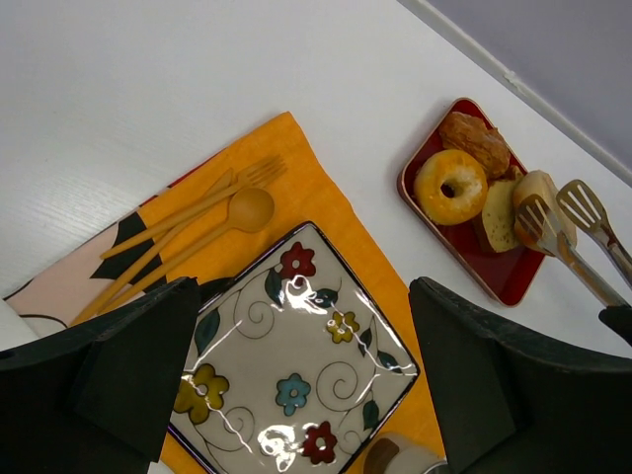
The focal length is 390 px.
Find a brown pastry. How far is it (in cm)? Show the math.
Position in the image: (476, 143)
Edges: (443, 119), (509, 166)
Size in pixels = √((509 − 443)² + (166 − 119)²) = 81 px
Physical size ≈ 10.3 cm
Depth = focal length × physical size ÷ size in pixels = 390 × 10.3 ÷ 81 = 49.6 cm
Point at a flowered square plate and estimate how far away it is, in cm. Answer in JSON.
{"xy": [296, 365], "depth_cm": 36.8}
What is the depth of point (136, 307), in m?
0.11
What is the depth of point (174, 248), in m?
0.34
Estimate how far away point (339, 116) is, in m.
0.42
